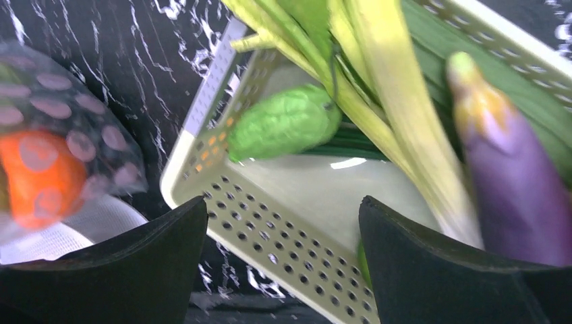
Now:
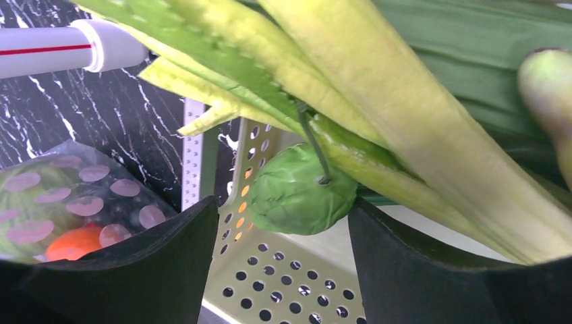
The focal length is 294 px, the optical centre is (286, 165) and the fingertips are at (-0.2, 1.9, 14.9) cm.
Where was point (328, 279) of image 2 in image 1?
[275, 212]
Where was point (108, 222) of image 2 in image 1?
[74, 130]
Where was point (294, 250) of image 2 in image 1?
[248, 186]
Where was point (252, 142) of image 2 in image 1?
[251, 81]
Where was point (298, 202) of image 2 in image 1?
[304, 117]
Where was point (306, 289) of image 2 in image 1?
[258, 216]
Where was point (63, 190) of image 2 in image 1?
[22, 88]
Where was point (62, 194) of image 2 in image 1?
[23, 91]
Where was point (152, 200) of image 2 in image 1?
[114, 123]
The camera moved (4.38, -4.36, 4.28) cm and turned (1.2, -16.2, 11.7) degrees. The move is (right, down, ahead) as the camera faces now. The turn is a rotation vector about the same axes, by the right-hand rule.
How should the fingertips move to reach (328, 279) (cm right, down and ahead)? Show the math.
Same point in image 1: (275, 212)
Lens distortion: small
Corrected for the turn = (275, 212) rotated by (-1.2, 16.2, -11.7) degrees = (370, 213)
Parallax in y = 213 - 279 = -66 px
Pixels from centre = 213 - 165 = 48 px
Depth = (focal length * move down - pixels from centre * move ahead) / parallax = (294 * (-4.36) - 48 * 4.28) / (-66) = (-1281.84 - 205.44) / (-66) = -1487.28 / (-66) = 22.5 cm
Right of the camera = (x - centre x) * depth / focal length = (328 - 286) * 22.5 / 294 = 3.2 cm
Down from the camera = (y - centre y) * depth / focal length = (279 - 165) * 22.5 / 294 = 8.7 cm
From the fingertips = (right, down, depth) - fingertips = (3.2, 8.7, 22.5) - (-0.2, 1.9, 14.9) = (3.4, 6.8, 7.6) cm
Between the fingers? no
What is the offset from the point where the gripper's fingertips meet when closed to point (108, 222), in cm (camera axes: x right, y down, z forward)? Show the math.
Same point in image 1: (74, 130)
Lens distortion: small
Corrected for the turn = (74, 130) rotated by (-1.2, 16.2, -11.7) degrees = (179, 170)
Parallax in x = 179 - 108 = 71 px
Pixels from centre = 179 - 286 = -107 px
Depth = (focal length * move right - pixels from centre * move ahead) / parallax = (294 * 4.38 - (-107) * 4.28) / 71 = (1287.72 - (-457.96)) / 71 = 1745.68 / 71 = 24.6 cm
Right of the camera: about -15.1 cm
Down from the camera: about 4.9 cm
From the fingertips = (right, down, depth) - fingertips = (-15.1, 4.9, 24.6) - (-0.2, 1.9, 14.9) = (-14.9, 3.0, 9.7) cm
Between the fingers? no
